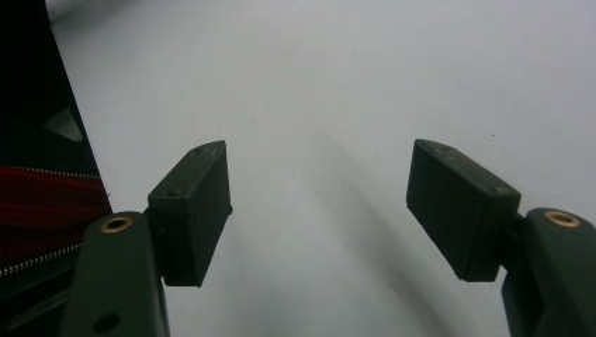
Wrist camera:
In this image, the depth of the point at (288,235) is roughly 15 centimeters.
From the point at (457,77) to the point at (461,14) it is 5 centimeters.
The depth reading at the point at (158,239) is 7 centimeters.
